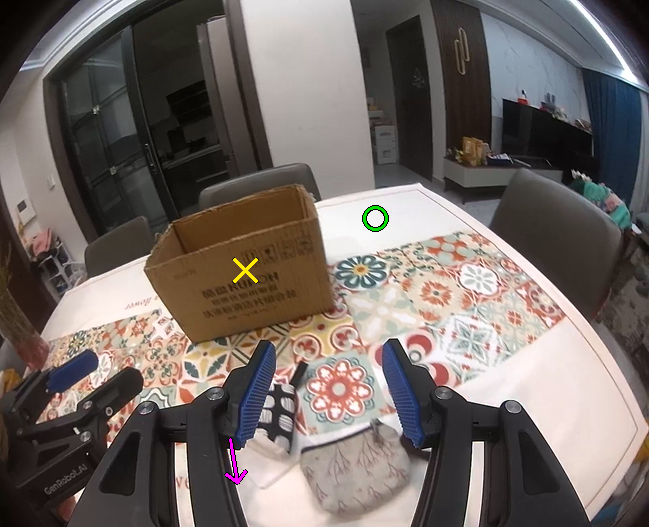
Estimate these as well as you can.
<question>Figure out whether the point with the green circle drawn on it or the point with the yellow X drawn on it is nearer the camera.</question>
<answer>The point with the yellow X drawn on it.</answer>
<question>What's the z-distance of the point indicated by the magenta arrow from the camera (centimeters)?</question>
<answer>About 18.9 cm.</answer>
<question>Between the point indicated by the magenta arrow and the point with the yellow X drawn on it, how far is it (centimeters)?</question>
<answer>About 24.9 cm.</answer>
